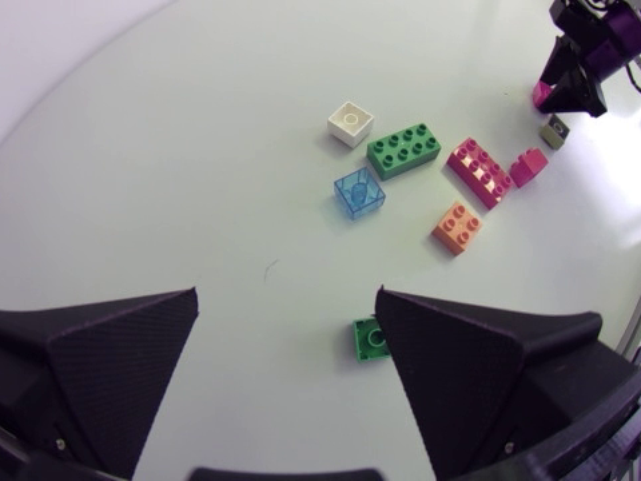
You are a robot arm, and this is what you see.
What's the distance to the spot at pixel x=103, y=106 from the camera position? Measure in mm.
approximately 328mm

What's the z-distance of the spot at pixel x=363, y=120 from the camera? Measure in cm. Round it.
approximately 27cm

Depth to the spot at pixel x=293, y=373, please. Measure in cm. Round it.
approximately 22cm

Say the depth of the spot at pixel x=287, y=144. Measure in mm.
approximately 282mm

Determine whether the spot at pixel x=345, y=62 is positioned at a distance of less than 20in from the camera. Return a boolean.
true

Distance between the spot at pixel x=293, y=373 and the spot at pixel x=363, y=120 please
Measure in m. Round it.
approximately 0.23m

